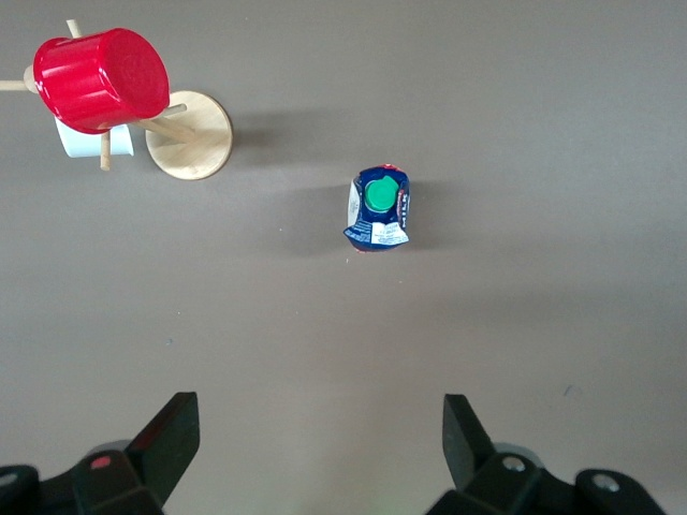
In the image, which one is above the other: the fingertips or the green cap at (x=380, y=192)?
the green cap at (x=380, y=192)
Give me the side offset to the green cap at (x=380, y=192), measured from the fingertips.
right 4 cm
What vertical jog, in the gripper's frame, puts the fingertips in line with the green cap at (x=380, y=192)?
up 11 cm
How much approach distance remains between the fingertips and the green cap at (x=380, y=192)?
about 26 cm
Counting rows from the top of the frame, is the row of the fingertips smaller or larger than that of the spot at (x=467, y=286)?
larger
